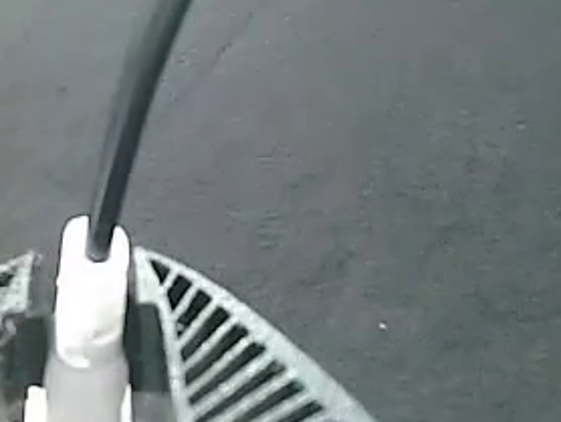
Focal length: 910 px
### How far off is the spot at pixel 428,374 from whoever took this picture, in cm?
27.7 cm.

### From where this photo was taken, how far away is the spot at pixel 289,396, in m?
0.104 m.

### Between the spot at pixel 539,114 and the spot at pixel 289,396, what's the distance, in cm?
25.9 cm.

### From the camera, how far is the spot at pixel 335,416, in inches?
3.9 in.

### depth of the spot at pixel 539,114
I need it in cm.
34.0 cm.

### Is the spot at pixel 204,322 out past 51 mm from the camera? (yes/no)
Yes.

